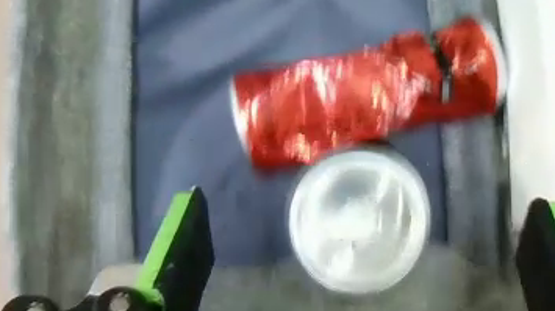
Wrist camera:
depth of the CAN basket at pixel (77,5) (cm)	27
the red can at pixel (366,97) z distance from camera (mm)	253
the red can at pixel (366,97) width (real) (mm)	42
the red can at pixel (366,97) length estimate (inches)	5
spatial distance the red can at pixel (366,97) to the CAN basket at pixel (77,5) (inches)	6
